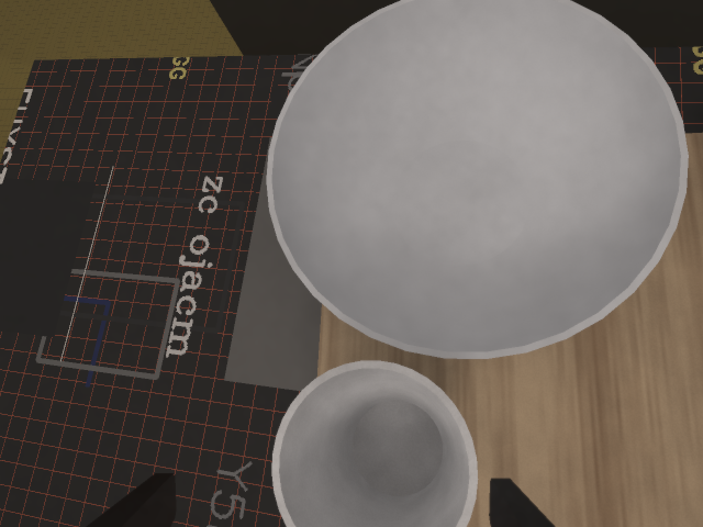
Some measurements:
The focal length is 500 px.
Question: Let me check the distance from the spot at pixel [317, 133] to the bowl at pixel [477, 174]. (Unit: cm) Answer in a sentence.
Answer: The Euclidean distance from the spot at pixel [317, 133] to the bowl at pixel [477, 174] measures 9.8 cm.

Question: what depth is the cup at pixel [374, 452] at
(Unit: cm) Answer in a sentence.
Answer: The z-distance from the camera to the cup at pixel [374, 452] is 26.9 cm.

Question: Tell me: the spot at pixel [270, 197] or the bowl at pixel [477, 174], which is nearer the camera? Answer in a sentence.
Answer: Of the bowl at pixel [477, 174] and the spot at pixel [270, 197], the one nearer the lens is the spot at pixel [270, 197].

